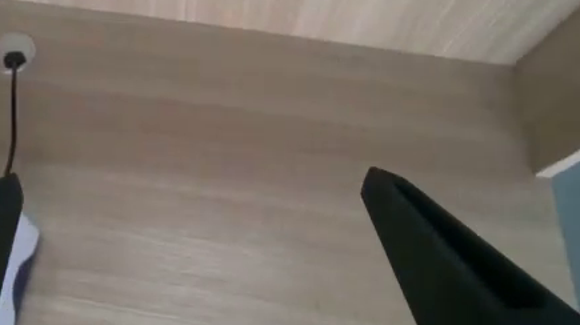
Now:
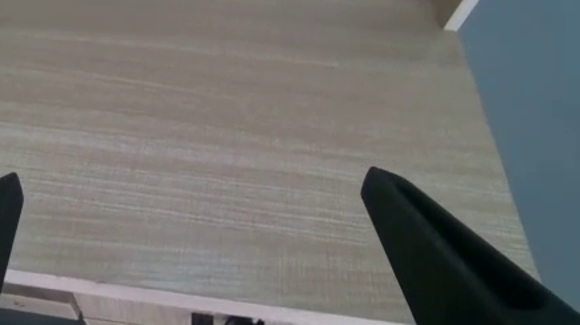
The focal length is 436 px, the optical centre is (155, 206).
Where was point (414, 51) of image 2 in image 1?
[506, 207]
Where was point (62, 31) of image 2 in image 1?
[141, 177]
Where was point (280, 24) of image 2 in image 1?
[367, 167]
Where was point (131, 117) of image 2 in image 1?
[221, 297]
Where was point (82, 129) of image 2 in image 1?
[172, 313]
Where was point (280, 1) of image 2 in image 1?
[366, 133]
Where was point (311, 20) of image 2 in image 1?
[399, 162]
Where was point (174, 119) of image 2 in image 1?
[264, 299]
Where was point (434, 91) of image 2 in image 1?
[526, 263]
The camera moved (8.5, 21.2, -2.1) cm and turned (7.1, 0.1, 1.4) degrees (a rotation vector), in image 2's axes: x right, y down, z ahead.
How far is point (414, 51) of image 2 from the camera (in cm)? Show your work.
Same point in image 1: (506, 207)
Lens distortion: small
Without the rotation = (506, 207) rotated by (-7.1, -0.1, -1.4) degrees = (508, 253)
Disparity in y = 253 - 51 = 202 px
Pixels from centre = 253 - 206 = 47 px
Depth = (focal length * move down - pixels from centre * move ahead) / disparity = (436 * 21.2 - 47 * (-2.1)) / 202 = (9243.2 - (-98.7)) / 202 = 9341.9 / 202 = 46.2 cm
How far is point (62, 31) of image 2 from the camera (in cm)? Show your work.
Same point in image 1: (141, 177)
Lens distortion: small
Without the rotation = (141, 177) rotated by (-7.1, -0.1, -1.4) degrees = (140, 231)
Disparity in y = 231 - 31 = 200 px
Pixels from centre = 231 - 206 = 25 px
Depth = (focal length * move down - pixels from centre * move ahead) / disparity = (436 * 21.2 - 25 * (-2.1)) / 200 = (9243.2 - (-52.5)) / 200 = 9295.7 / 200 = 46.5 cm
